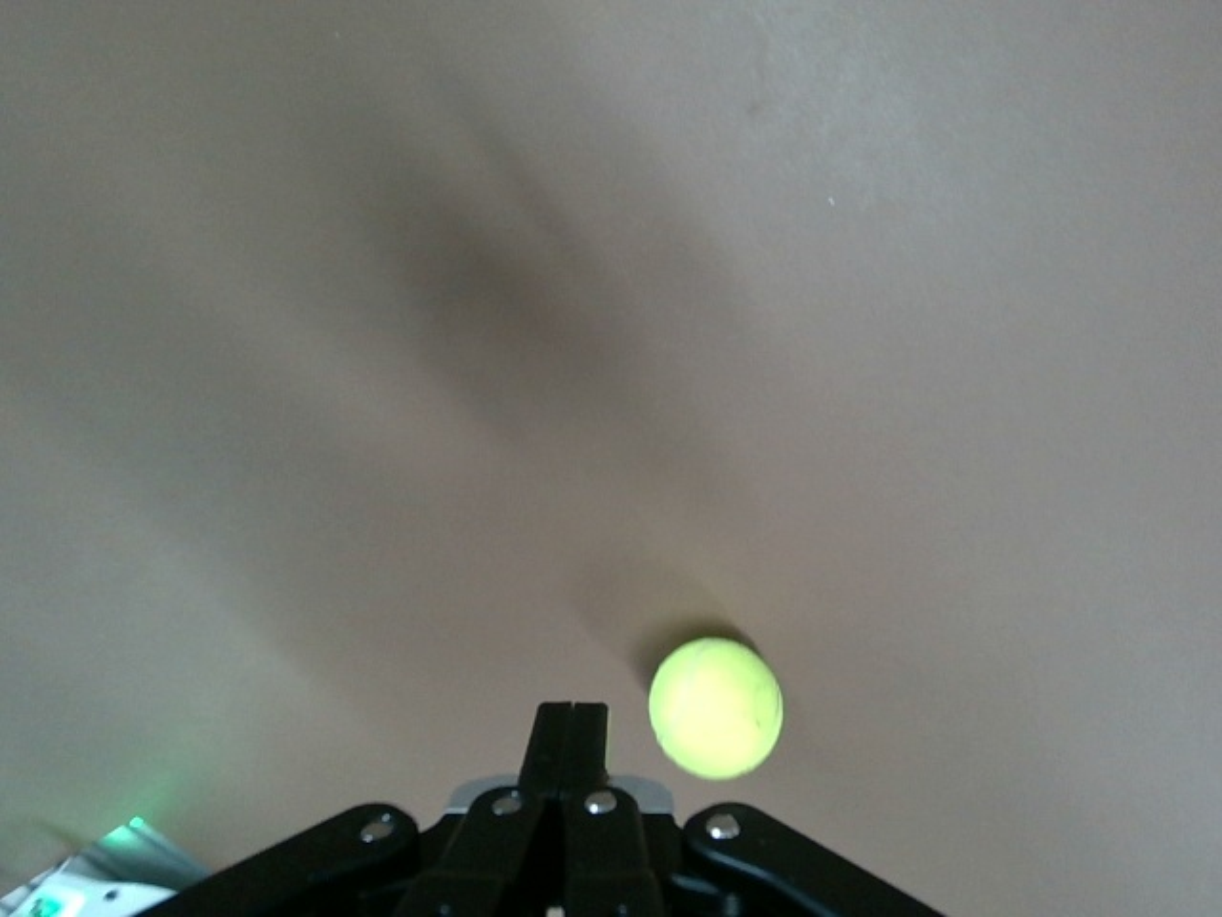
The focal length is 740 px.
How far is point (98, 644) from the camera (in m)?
0.41
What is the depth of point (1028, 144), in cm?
26.9
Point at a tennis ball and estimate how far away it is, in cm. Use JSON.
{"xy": [715, 696], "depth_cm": 34.2}
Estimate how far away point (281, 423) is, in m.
0.34
